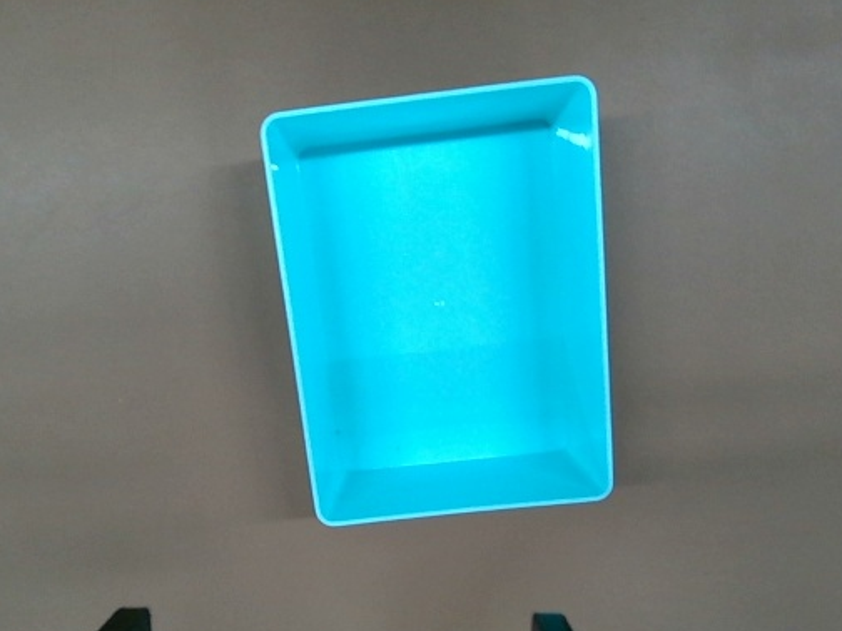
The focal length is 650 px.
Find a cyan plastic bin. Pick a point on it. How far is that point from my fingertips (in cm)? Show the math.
Where the fingertips would meet: pixel (347, 623), depth ≈ 16.4 cm
Cyan plastic bin: pixel (440, 214), depth ≈ 57.5 cm
Forward = object depth − fingertip depth = 57.5 − 16.4 = 41.1 cm
Right of the fingertips ≈ 5.6 cm
Down from the fingertips ≈ -21.4 cm
Straight-line distance = √(forward² + right² + down²) = √(41.1² + 5.6² + (-21.4)²) = 46.7 cm
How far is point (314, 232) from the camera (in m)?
0.58
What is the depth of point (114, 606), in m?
0.67
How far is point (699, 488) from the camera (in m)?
0.63
